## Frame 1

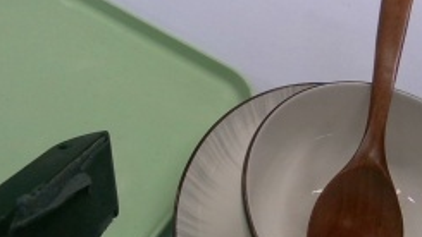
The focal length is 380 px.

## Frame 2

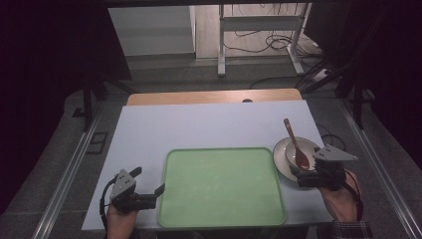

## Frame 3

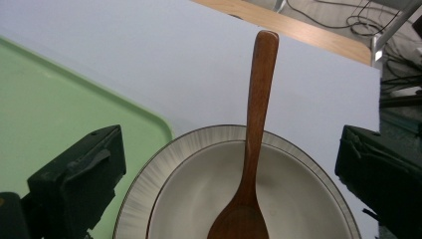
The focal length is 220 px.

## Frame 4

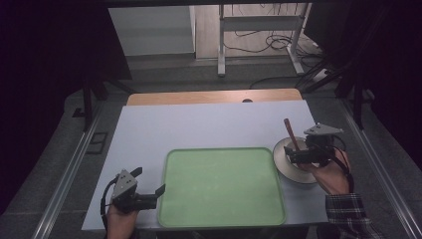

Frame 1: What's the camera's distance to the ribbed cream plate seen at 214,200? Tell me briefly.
19.7 cm.
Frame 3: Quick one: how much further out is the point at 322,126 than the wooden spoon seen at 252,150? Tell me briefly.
11.4 cm farther.
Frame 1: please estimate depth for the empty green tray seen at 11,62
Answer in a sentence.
The camera is 27.0 cm from the empty green tray seen at 11,62.
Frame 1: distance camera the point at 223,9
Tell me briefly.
Depth: 32.2 cm.
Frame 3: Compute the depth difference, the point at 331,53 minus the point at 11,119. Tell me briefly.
12.0 cm behind.
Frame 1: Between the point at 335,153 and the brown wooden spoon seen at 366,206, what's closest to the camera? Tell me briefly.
The brown wooden spoon seen at 366,206.
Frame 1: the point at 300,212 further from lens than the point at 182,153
nope
